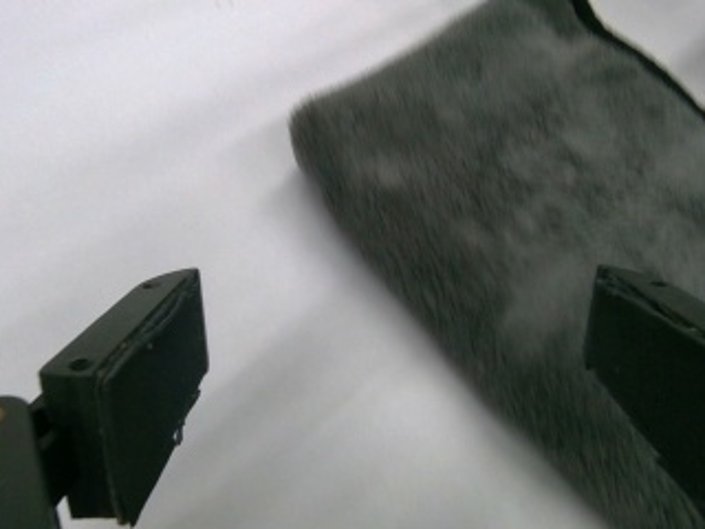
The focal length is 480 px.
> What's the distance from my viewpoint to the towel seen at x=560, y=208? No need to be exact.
About 16 centimetres.
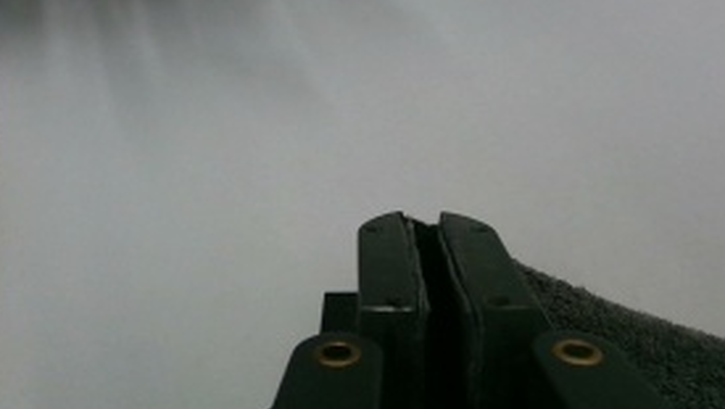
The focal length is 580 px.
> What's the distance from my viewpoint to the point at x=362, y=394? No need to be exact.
About 6 centimetres.
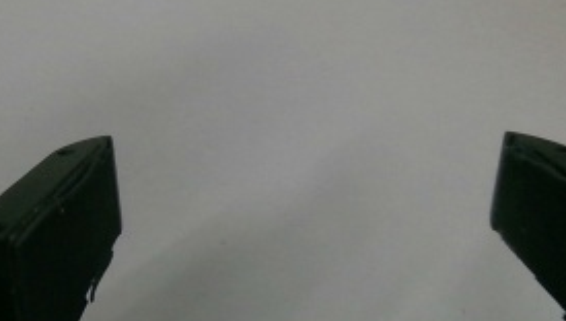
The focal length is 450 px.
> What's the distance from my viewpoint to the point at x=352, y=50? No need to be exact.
About 19 centimetres.
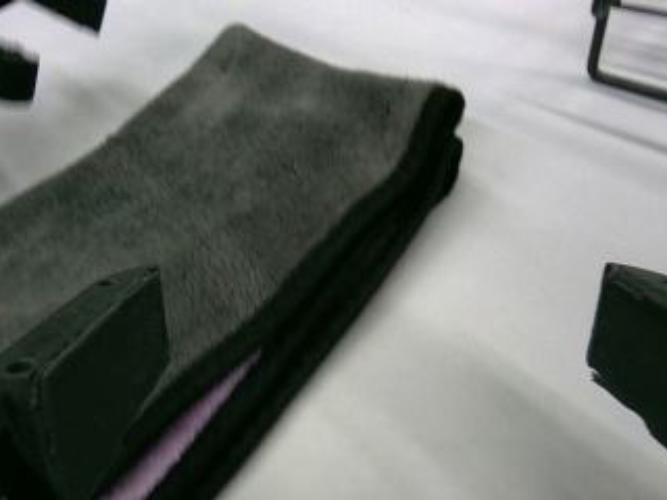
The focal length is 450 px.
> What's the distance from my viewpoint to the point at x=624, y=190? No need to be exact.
About 16 centimetres.
